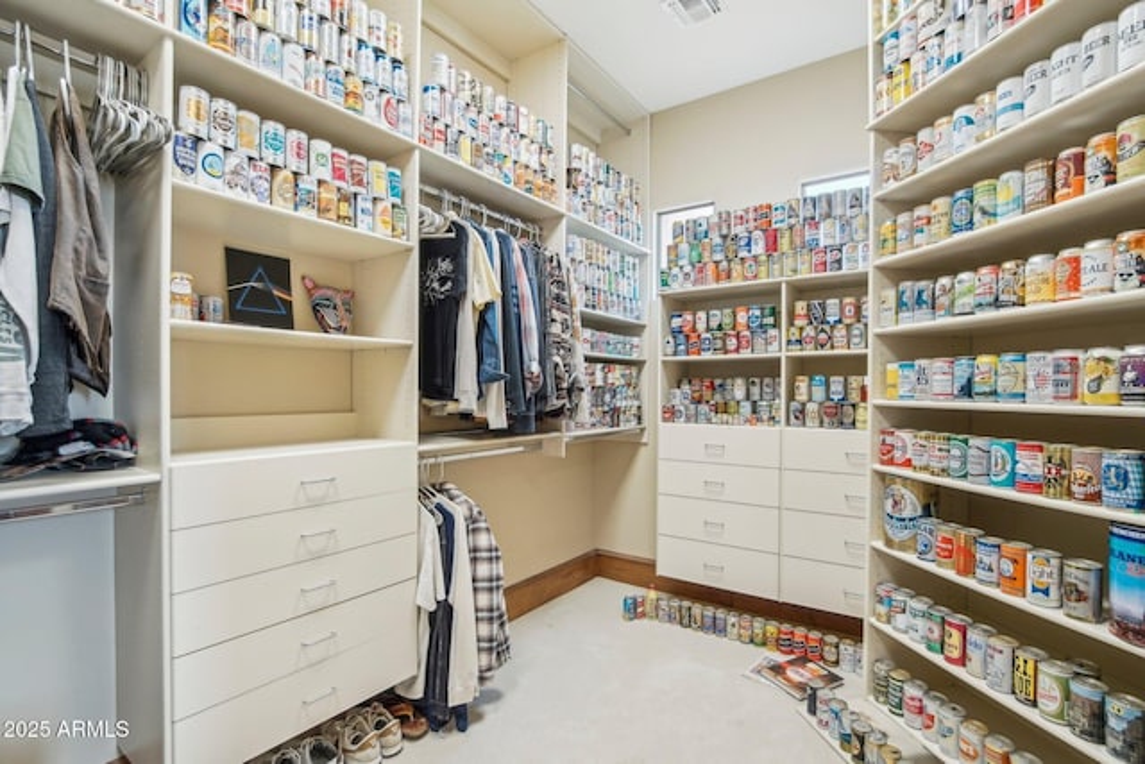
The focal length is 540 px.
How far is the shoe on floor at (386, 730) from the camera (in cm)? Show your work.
Edges: (374, 702), (397, 755)
Real span ≈ 19.1 cm
Span in pixels = √((397 - 374)² + (755 - 702)²) = 58 px
Distance = focal length · real span / span in pixels = 540 · 19.1 / 58 = 177.8 cm
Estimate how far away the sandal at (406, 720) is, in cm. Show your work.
Edges: (390, 696), (418, 740)
Real span ≈ 18.4 cm
Span in pixels = √((418 - 390)² + (740 - 696)²) = 52 px
Distance = focal length · real span / span in pixels = 540 · 18.4 / 52 = 191.1 cm
